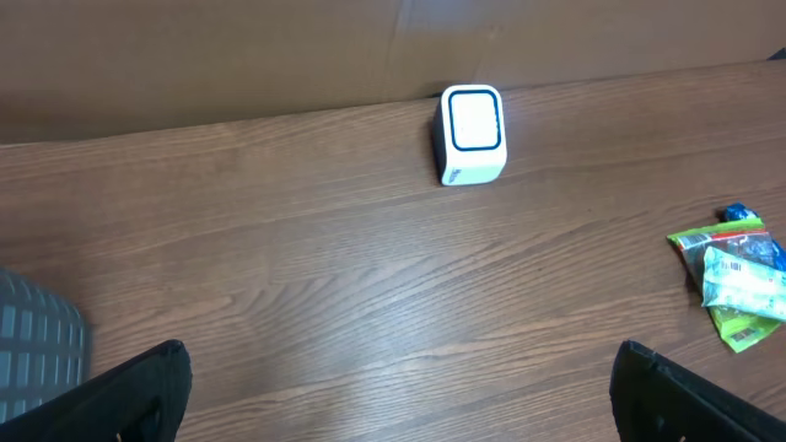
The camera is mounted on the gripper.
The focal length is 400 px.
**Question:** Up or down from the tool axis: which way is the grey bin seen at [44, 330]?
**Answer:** Down

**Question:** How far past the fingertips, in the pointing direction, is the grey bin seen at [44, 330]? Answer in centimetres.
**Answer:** 20.7 cm

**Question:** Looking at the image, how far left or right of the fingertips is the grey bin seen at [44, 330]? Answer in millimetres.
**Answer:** Left: 320 mm

